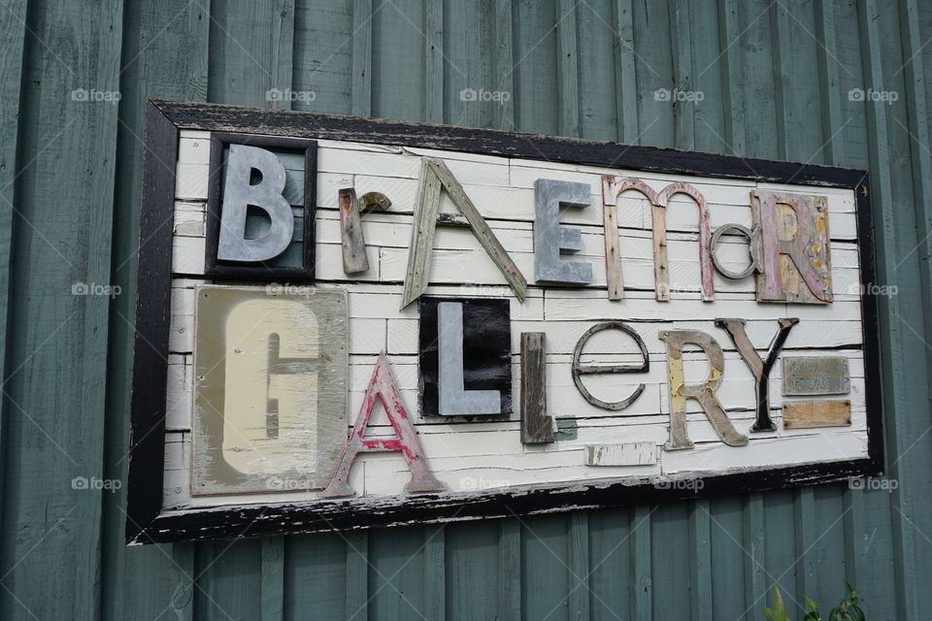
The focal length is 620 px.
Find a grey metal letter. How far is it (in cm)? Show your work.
Location: (257, 199)
Endpoints: (252, 260), (254, 147)
Size in pixels = √((254 - 252)² + (260 - 147)²) = 113 px
Actual size ≈ 26.6 cm
Depth = focal length · actual size / size in pixels = 620 · 26.6 / 113 = 145.9 cm
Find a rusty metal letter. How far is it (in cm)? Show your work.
Location: (394, 443)
Endpoints: (355, 494), (384, 352)
Size in pixels = √((384 - 355)² + (494 - 352)²) = 145 px
Actual size ≈ 35.2 cm
Depth = focal length · actual size / size in pixels = 620 · 35.2 / 145 = 150.5 cm
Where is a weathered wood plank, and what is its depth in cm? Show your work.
Location: (816, 414)
Endpoints: (783, 415), (850, 412)
Size in pixels = √((850 - 783)² + (415 - 412)²) = 67 px
Actual size ≈ 20.2 cm
Depth = focal length · actual size / size in pixels = 620 · 20.2 / 67 = 186.9 cm
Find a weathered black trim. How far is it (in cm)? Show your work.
Location: (435, 503)
Endpoints: (138, 340), (872, 316)
Size in pixels = √((872 - 138)² + (340 - 316)²) = 734 px
Actual size ≈ 177.6 cm
Depth = focal length · actual size / size in pixels = 620 · 177.6 / 734 = 150.0 cm
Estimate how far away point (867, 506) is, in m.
1.991
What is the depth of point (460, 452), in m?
1.567
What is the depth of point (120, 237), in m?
1.474
